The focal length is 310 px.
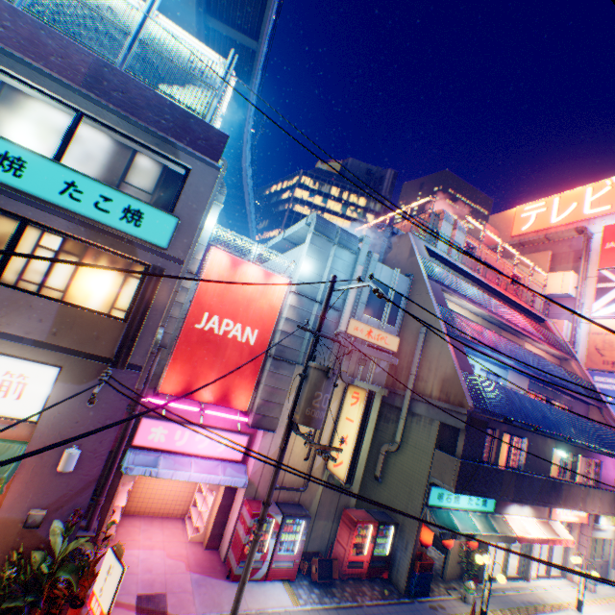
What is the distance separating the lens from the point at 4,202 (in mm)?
6855

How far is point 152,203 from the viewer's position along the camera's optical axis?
8758 mm

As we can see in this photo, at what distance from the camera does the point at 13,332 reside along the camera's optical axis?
6.86m

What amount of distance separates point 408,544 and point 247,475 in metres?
7.11

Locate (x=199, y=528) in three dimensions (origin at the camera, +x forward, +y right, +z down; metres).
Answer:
(11.64, -4.09, 8.38)

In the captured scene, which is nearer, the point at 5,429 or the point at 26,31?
the point at 5,429

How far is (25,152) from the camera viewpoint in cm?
699

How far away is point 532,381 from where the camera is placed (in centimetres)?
1944

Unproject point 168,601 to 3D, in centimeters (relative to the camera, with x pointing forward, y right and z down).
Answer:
(830, -375, 793)

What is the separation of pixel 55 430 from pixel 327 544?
35.0ft

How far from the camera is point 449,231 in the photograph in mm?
21594

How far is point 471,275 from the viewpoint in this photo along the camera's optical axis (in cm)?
2189

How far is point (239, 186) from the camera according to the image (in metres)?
36.7

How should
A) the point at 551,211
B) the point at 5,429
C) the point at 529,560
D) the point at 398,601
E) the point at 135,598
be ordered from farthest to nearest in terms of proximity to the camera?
the point at 551,211 → the point at 529,560 → the point at 398,601 → the point at 135,598 → the point at 5,429

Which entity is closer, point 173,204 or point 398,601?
point 173,204

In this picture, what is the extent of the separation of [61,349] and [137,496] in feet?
24.6

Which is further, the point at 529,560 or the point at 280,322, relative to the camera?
the point at 529,560

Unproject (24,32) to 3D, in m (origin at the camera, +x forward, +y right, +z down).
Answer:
(7.09, -6.53, -6.35)

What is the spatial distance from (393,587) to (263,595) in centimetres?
560

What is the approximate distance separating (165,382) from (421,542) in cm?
1173

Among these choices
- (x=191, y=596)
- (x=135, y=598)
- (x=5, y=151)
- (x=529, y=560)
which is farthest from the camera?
(x=529, y=560)

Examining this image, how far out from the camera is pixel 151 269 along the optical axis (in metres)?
7.39

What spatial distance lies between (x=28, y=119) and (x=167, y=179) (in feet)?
10.7
